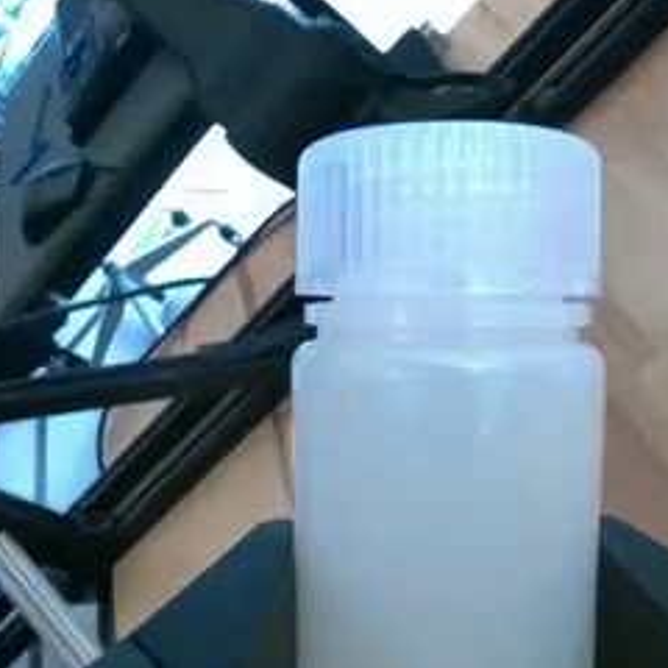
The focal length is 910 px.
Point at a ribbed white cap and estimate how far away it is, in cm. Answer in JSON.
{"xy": [449, 212], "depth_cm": 8.7}
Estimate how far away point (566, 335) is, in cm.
9.3
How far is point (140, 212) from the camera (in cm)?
90.2
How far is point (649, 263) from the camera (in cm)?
43.5
